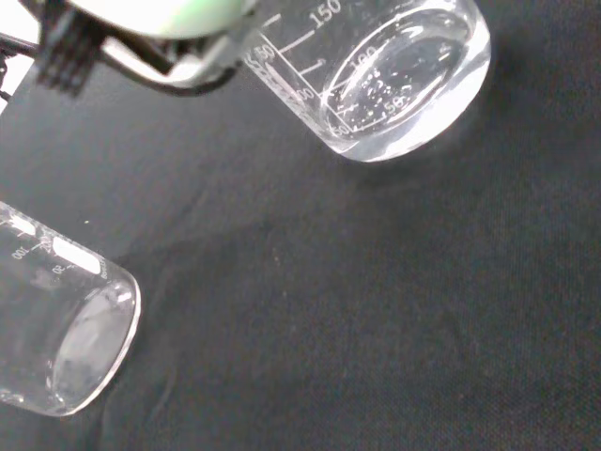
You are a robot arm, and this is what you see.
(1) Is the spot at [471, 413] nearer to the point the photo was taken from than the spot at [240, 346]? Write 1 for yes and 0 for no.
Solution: 1
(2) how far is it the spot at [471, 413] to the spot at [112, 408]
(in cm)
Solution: Around 13.8 cm.
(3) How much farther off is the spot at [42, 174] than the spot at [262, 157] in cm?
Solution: Around 17.8 cm.
